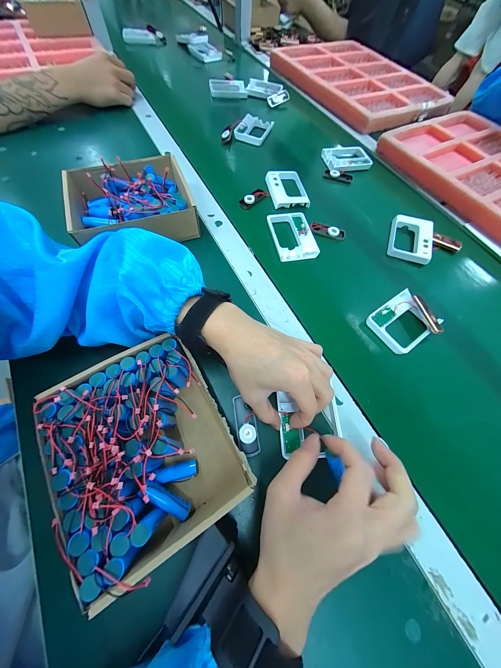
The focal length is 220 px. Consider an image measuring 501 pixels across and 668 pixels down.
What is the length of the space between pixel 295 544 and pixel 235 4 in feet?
4.669

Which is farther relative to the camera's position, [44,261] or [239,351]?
[44,261]

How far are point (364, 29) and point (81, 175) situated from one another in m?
1.178

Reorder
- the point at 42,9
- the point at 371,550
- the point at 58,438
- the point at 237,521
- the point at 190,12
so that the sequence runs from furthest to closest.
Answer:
the point at 190,12 > the point at 42,9 > the point at 237,521 > the point at 58,438 > the point at 371,550

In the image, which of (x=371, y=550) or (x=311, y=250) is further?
(x=311, y=250)

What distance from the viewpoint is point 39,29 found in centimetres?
57.0

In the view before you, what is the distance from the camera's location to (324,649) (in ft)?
0.593

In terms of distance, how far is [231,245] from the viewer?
35.2cm

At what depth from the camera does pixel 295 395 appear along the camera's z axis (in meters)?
0.193

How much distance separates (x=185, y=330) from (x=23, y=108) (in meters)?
0.616

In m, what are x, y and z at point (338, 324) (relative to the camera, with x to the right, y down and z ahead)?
(0.136, -0.014, 0.334)

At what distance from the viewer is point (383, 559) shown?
206 millimetres

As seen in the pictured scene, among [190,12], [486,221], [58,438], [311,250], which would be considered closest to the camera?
[58,438]

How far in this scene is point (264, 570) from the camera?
15.5 cm

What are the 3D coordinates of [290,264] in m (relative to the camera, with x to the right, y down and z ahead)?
(0.066, -0.116, 0.358)

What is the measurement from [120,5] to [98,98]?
1551 millimetres

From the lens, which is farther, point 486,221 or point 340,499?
point 486,221

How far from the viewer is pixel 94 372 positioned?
0.673 ft

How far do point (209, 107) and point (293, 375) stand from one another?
3.653ft

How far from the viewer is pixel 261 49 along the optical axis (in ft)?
2.388

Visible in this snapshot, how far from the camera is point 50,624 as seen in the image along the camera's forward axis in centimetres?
17.9

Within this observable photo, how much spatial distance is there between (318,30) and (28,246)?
1.365m

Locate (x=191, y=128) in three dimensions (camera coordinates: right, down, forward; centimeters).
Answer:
(-25.4, -87.8, 92.5)
